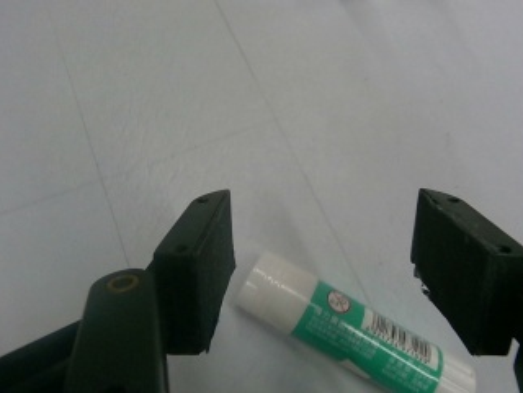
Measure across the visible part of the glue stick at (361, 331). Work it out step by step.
Real size ≈ 2.3 cm
Endpoints: (343, 364), (373, 312)
Apparent size = √((373 − 343)² + (364 − 312)²) = 60 px
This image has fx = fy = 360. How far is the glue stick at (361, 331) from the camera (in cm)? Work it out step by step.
Depth = focal length × real size ÷ apparent size = 360 × 2.3 ÷ 60 = 13.8 cm
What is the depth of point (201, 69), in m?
0.198
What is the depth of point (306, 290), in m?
0.142
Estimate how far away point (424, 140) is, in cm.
19.9
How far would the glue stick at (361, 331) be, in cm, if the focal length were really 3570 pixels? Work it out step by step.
Depth = focal length × real size ÷ apparent size = 3570 × 2.3 ÷ 60 = 136.8 cm
